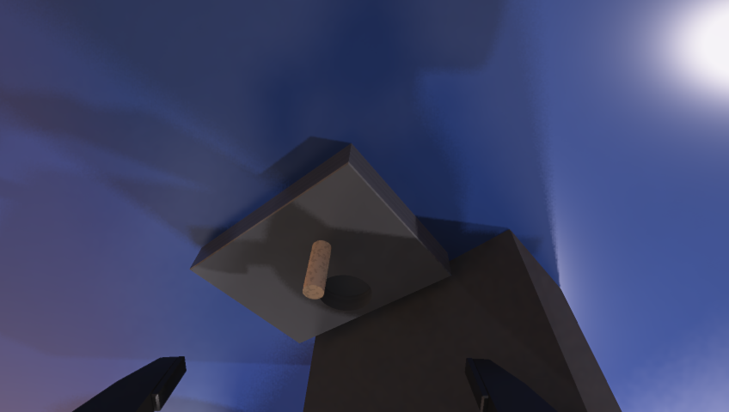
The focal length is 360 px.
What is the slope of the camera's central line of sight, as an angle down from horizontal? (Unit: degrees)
53°.
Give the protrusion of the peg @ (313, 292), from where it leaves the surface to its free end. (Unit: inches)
1.0 inches.
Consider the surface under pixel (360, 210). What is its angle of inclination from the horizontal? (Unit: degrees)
0°.
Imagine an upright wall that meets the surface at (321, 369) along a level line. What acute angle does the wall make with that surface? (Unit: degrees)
0°.
